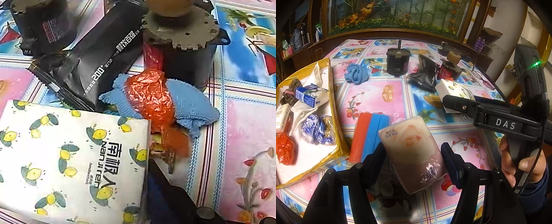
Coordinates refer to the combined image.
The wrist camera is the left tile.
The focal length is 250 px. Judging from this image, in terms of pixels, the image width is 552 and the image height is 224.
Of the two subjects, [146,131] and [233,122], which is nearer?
[146,131]

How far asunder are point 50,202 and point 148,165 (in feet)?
0.155

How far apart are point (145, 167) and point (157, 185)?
0.010 metres

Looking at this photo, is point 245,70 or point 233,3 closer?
point 245,70

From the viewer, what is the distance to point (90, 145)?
4.21 inches

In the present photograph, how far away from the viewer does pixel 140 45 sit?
0.217 metres

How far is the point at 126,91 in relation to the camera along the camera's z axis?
17.2 cm

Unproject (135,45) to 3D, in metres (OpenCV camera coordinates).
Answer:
(0.000, -0.056, 0.209)

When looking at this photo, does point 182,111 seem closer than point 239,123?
Yes

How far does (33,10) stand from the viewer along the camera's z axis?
19.9 cm

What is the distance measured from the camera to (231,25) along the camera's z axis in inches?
10.32

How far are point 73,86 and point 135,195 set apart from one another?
4.49 inches

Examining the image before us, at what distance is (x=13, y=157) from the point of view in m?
0.098

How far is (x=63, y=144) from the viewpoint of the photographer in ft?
0.344

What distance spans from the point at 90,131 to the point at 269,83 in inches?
7.12

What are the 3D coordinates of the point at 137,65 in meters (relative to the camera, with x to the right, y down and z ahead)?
(0.000, -0.042, 0.226)

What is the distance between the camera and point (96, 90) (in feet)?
0.613

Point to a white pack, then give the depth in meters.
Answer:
(68, 163), 0.101 meters
